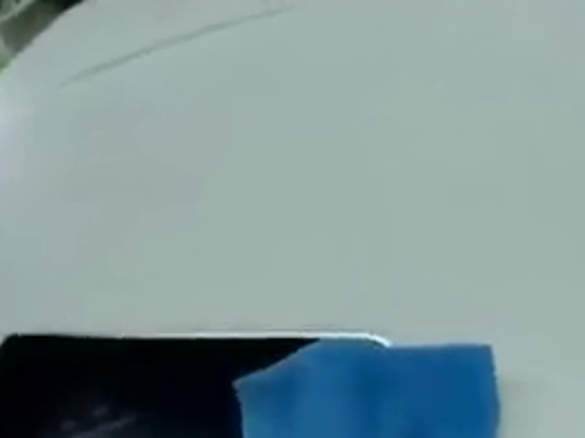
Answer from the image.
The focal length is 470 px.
From this vantage point, how far off is the spot at [419, 241], in centimetres? Tell me briefly.
It's 19.1 cm away.
Give me the depth of the white table near [548, 150]. In centimetres, please. Tell me briefly.
It's about 20.8 cm away.
camera to the spot at [523, 367] longer than camera to the spot at [201, 83]? Yes or no?
No.
Give me the depth of the spot at [541, 319]. In centimetres, please. Tell me briefly.
Roughly 15.0 cm.
